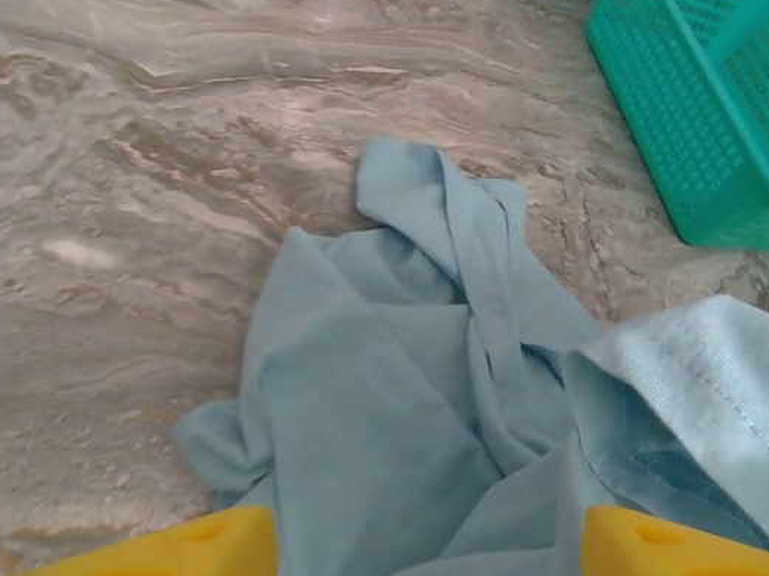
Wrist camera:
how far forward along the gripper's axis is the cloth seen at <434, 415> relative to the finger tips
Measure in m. Around 0.173 m forward.
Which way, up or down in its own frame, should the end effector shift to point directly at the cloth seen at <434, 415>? It's down in the gripper's frame.
